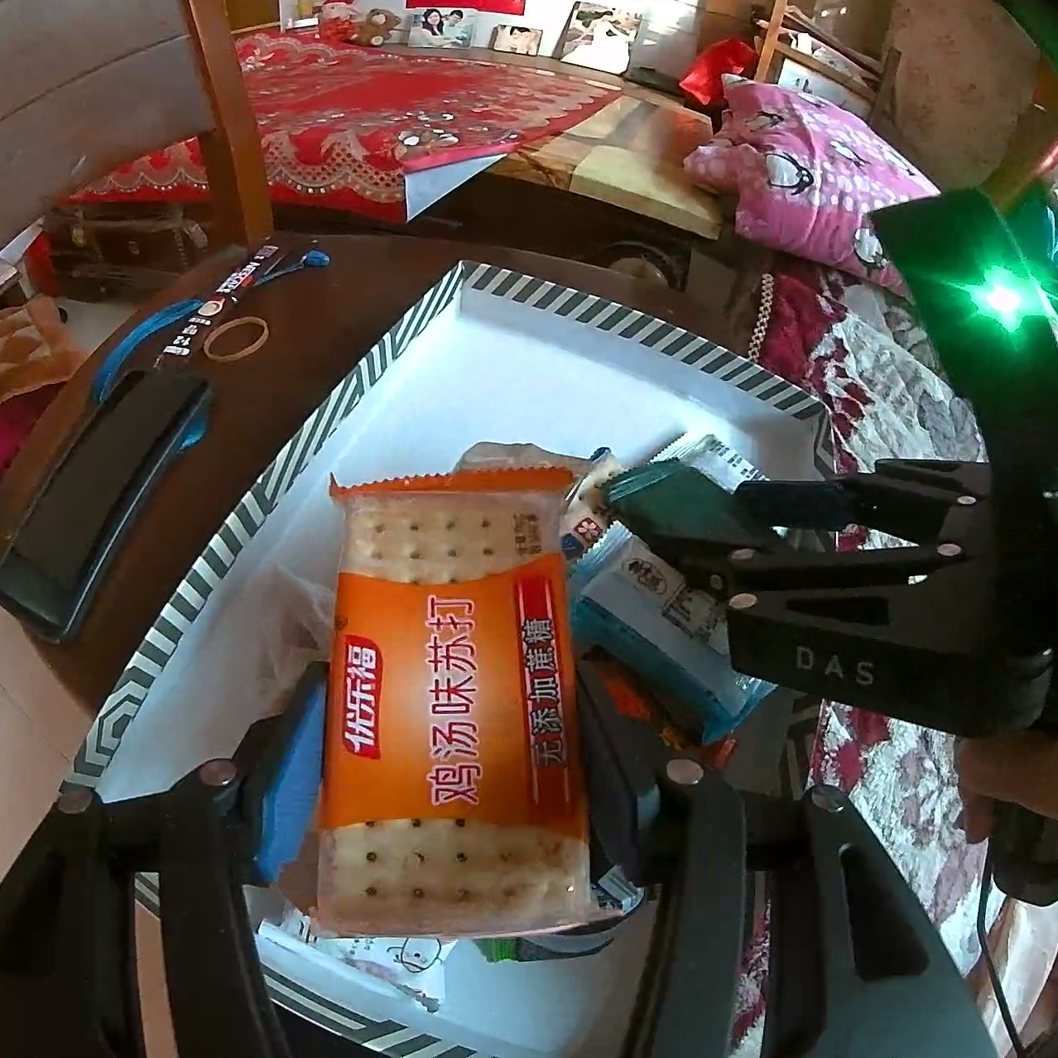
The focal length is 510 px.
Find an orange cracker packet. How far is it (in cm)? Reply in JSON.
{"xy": [454, 783], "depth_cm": 9.3}
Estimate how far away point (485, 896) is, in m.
0.082
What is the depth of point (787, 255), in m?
0.368
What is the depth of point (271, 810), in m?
0.069
